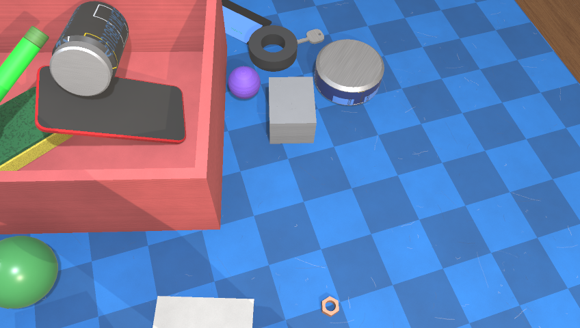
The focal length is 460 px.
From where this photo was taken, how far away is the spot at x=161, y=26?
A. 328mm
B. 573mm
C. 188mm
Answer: B
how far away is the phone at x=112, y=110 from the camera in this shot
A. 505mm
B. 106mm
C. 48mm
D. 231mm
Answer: A
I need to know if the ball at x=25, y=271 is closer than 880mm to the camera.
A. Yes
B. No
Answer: A
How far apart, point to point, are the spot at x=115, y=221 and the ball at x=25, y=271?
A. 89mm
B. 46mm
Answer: A
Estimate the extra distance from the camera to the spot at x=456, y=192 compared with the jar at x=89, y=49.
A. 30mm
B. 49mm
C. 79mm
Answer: C
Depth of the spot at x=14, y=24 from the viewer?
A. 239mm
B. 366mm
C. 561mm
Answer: C
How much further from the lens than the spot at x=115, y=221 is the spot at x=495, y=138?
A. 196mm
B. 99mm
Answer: B
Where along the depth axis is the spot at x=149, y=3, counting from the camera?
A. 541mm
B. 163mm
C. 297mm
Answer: A
